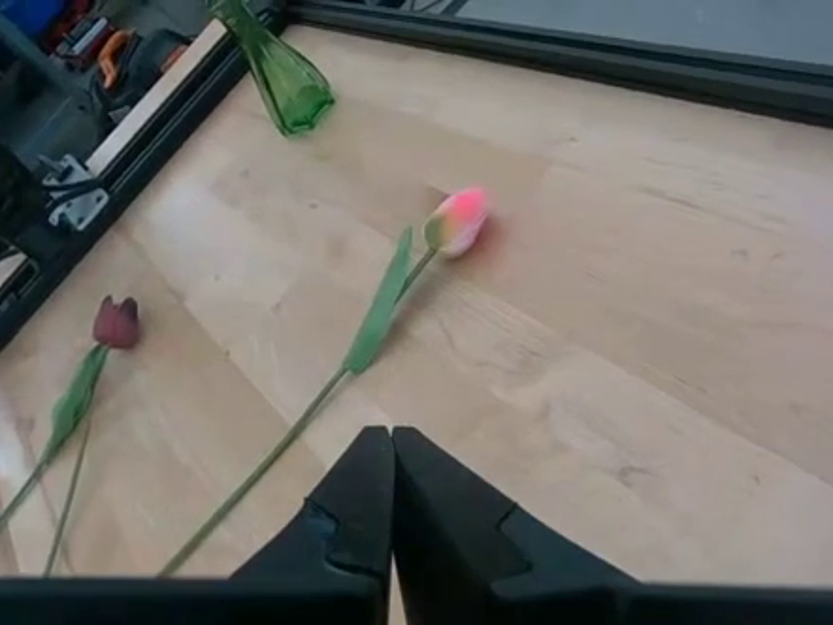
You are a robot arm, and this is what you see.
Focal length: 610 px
Input: Would a small pan to the right move the dark tulip at pixel (117, 322) closer to the edge of the picture?
Output: yes
Input: Someone directly in front of the camera, looking back at it, wants to face the dark tulip at pixel (117, 322). Should they turn left or right?
Output: right
